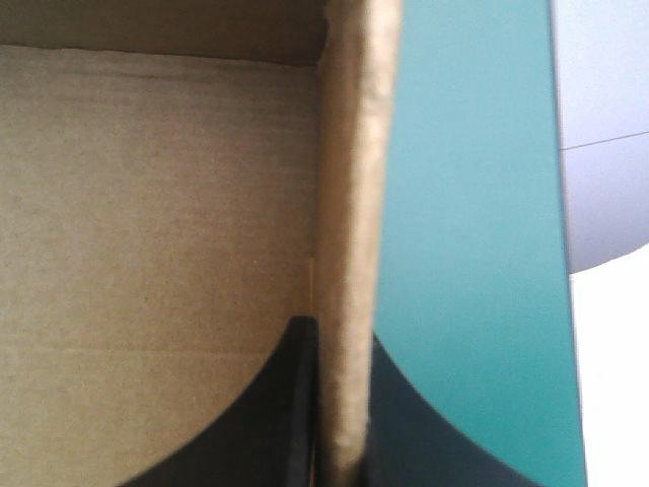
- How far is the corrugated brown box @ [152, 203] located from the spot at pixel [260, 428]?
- 0.104 metres
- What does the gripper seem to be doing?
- Reaching down over a cardboard wall, perhaps to grip it
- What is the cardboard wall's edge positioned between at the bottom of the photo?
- Two dark gripper fingers
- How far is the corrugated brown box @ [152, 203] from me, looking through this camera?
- 0.160 metres
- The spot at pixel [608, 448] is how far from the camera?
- 0.285 metres
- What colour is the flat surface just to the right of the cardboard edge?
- Teal green
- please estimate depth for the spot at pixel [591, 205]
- 0.284 metres
